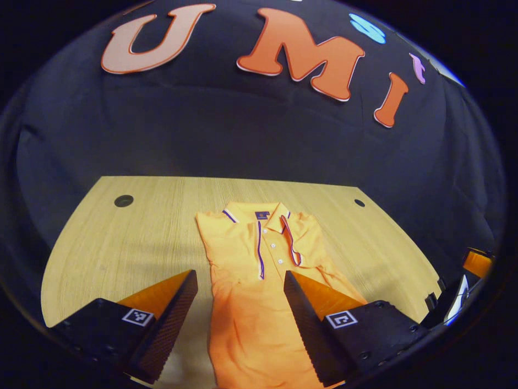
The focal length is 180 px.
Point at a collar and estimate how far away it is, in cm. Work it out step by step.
Position in the image: (245, 212)
Edge pixels: (227, 205), (280, 217)
Size in pixels = sqrt((280 - 227)**2 + (217 - 205)**2) = 54 px
Actual size ~ 13.5 cm
Distance from the camera = focal length * actual size / size in pixels = 180 * 13.5 / 54 = 45.0 cm
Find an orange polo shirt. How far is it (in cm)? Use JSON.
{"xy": [262, 240], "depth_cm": 36.3}
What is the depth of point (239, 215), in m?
0.415
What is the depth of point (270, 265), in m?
0.312
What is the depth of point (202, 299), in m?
0.237
